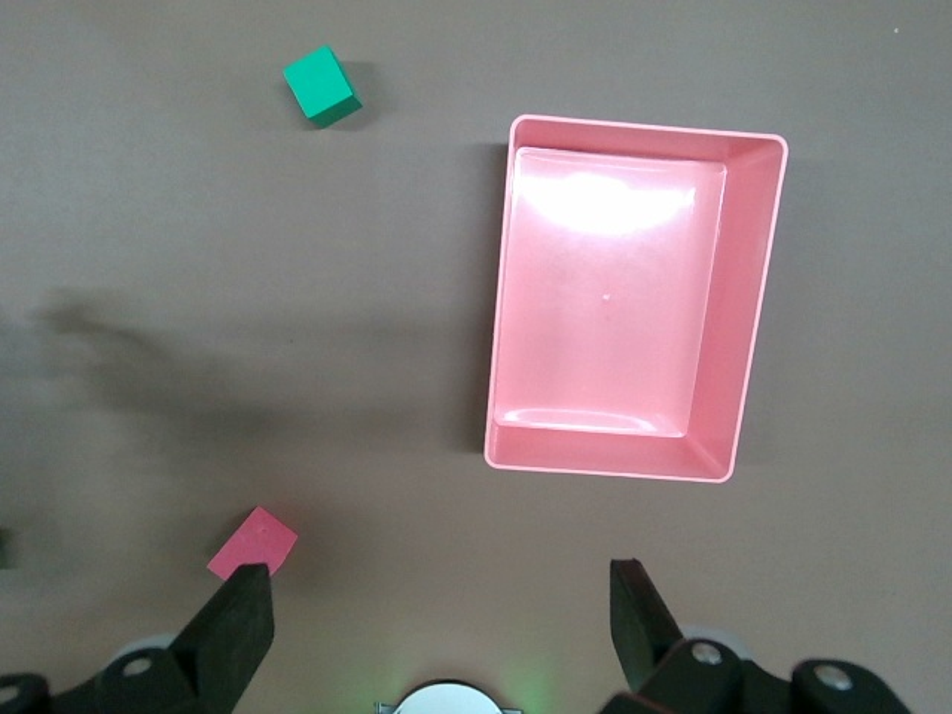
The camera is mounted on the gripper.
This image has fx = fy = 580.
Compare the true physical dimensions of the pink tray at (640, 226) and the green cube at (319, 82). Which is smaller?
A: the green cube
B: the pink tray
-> A
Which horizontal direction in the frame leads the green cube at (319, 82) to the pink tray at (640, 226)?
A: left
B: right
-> B
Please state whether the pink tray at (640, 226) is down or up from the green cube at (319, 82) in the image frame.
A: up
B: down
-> B
